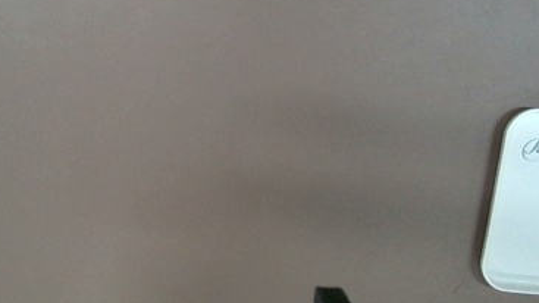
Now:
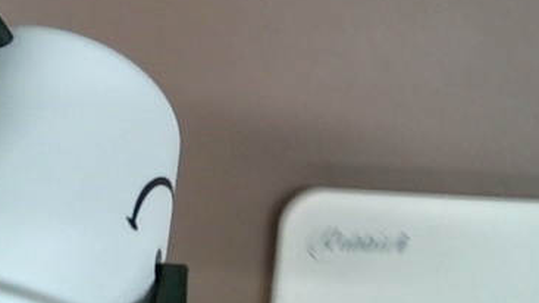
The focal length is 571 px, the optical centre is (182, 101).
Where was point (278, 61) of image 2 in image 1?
[508, 13]
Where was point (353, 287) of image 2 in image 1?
out of view
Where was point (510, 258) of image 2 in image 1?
out of view
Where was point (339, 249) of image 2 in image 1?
out of view
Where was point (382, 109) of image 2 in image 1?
out of view
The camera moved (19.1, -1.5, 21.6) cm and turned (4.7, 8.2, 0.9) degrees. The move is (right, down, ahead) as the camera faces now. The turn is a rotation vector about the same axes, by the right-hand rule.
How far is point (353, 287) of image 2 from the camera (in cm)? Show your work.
Match in image 1: out of view, so can't triangulate
Depth ≈ 48.3 cm
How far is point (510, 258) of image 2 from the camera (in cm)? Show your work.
Match in image 1: out of view, so can't triangulate
Depth ≈ 50.0 cm
